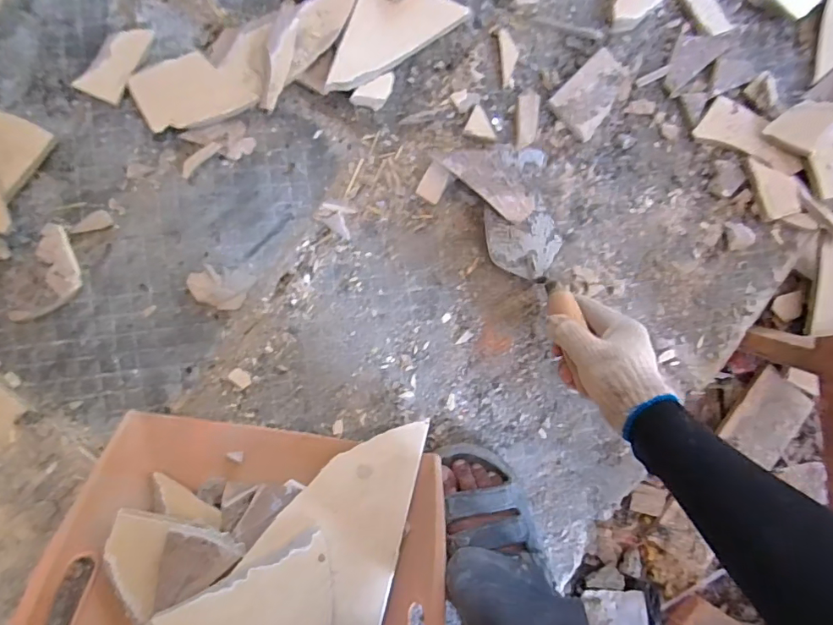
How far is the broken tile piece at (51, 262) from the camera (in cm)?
55.2
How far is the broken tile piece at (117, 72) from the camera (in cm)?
57.0
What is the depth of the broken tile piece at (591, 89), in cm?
60.2
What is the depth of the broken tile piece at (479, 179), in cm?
56.6
